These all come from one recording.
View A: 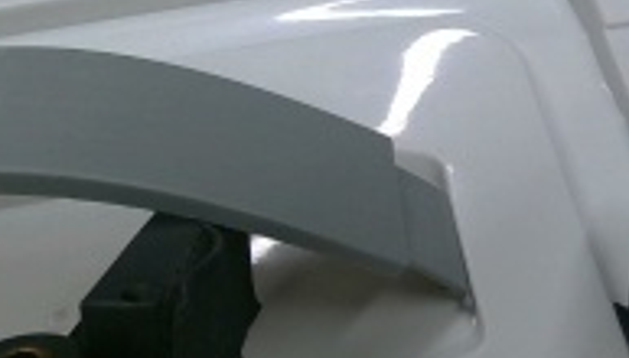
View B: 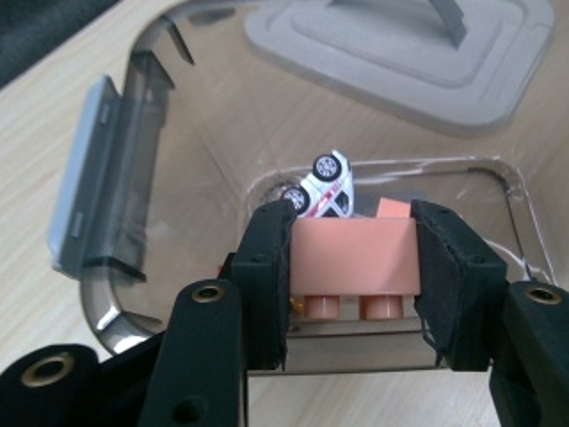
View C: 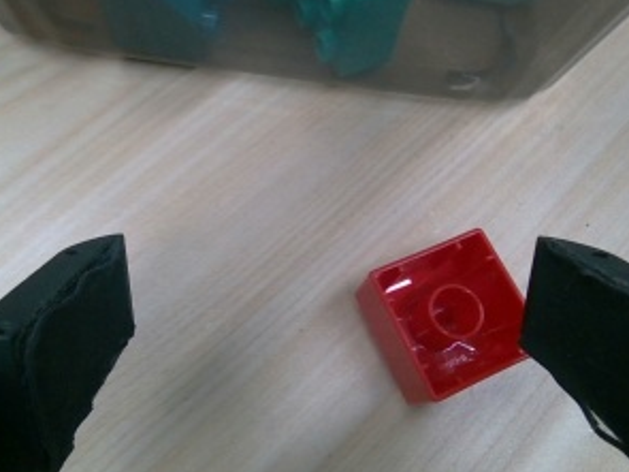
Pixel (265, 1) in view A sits 17.0 cm from the camera.
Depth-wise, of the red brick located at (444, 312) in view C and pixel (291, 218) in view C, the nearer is the red brick located at (444, 312) in view C.
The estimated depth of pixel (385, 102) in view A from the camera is 15.0 cm.
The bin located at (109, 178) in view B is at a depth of 14.8 cm.
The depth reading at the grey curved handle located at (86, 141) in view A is 8.1 cm.
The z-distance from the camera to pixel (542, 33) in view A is 15.4 cm.
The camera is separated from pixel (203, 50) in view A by 16.9 cm.
